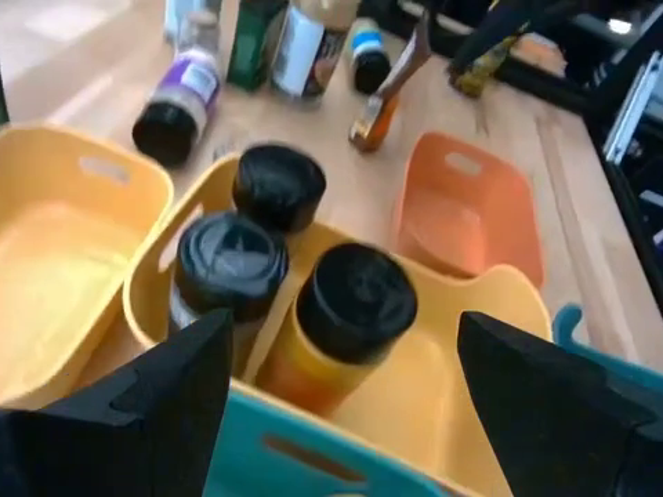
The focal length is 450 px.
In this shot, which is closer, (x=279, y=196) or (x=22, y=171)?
(x=279, y=196)

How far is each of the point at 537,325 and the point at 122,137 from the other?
12.65 inches

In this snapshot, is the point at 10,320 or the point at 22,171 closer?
the point at 10,320

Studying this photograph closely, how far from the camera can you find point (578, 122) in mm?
691

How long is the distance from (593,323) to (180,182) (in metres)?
0.36

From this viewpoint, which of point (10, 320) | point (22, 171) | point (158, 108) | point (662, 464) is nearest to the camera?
point (662, 464)

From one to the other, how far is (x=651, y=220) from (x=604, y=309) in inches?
19.57

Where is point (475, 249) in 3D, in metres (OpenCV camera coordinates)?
(0.124, 0.001, 0.400)

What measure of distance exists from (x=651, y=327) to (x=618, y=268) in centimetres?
6.9

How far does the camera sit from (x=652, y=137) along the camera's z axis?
71.5cm

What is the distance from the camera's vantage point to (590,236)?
0.49m

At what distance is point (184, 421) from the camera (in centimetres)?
7.3

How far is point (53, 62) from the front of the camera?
37.1 cm

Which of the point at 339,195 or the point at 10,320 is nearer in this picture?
the point at 10,320

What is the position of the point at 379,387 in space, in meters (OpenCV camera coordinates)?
(0.028, 0.084, 0.273)

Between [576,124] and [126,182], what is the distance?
65.3cm

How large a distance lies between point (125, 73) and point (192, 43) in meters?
0.07

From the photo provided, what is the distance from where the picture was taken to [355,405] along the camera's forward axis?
25.9cm

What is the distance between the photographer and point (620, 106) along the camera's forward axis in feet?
2.20

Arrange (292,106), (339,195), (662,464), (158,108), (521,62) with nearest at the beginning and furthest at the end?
(662,464), (158,108), (339,195), (292,106), (521,62)

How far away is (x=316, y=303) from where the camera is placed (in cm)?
16.3

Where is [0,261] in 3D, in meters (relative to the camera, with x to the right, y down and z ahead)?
(-0.187, 0.007, 0.236)

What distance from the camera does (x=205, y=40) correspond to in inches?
15.52
